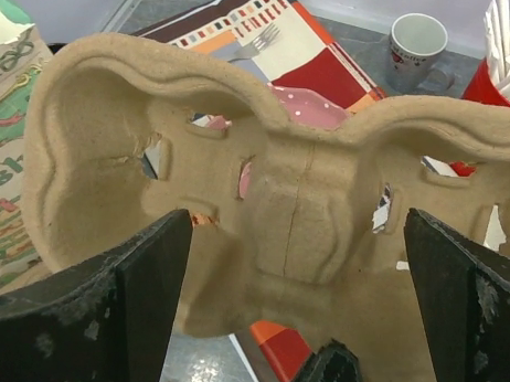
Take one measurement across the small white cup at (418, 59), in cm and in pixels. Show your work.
Physical span ~ 9.2 cm
Edges: (417, 13), (420, 86)
Span in pixels = sqrt((420 - 417)**2 + (86 - 13)**2) = 73 px
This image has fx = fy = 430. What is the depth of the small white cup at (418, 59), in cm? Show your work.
Depth = focal length * physical span / span in pixels = 430 * 9.2 / 73 = 54.2 cm
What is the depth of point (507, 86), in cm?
37.8
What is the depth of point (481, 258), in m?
0.097
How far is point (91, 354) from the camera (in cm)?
7.8
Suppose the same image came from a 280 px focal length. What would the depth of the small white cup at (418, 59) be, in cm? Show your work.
Depth = focal length * physical span / span in pixels = 280 * 9.2 / 73 = 35.3 cm
